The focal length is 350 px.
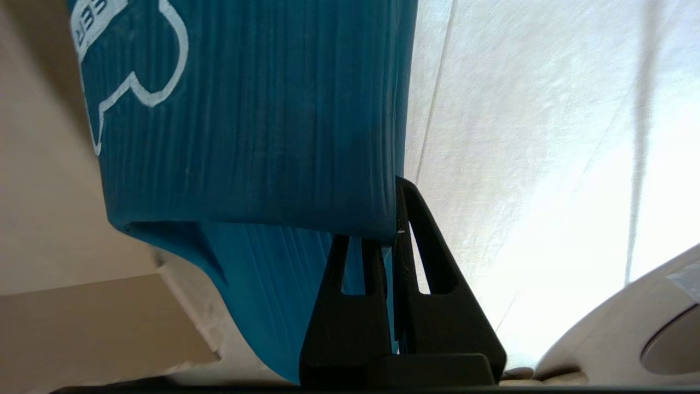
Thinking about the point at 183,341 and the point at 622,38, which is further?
the point at 183,341

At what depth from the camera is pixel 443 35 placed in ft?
0.920

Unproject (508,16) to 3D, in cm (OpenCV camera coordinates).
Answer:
(12.5, -14.6, 27.9)

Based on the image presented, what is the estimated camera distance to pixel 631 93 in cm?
33.9

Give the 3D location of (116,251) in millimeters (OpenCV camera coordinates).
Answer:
(-256, 58, 379)

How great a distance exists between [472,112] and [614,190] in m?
0.230

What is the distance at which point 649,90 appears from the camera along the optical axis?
0.338 meters

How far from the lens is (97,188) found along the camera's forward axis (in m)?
0.338

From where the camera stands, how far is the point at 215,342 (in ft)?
1.549

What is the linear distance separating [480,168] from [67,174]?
40.3 cm

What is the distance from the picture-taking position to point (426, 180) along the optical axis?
37.1cm

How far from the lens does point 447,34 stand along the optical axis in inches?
11.03

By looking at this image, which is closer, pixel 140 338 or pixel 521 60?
pixel 521 60

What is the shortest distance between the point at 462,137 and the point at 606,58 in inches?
5.56

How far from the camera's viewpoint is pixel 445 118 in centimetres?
32.7

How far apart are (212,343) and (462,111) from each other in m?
0.419

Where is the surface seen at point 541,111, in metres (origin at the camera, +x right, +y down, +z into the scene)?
(0.183, -0.084, 0.338)

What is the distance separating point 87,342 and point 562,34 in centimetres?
58.7

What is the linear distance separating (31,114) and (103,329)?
258mm

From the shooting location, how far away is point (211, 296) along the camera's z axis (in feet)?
1.423
